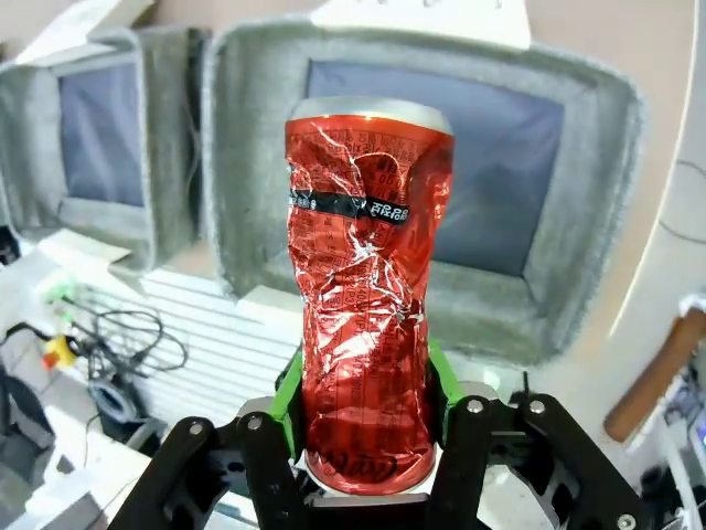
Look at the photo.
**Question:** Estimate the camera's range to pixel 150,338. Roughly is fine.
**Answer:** ~62 centimeters

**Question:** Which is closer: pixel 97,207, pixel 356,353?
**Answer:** pixel 356,353

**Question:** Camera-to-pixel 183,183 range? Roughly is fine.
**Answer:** ~32 centimeters

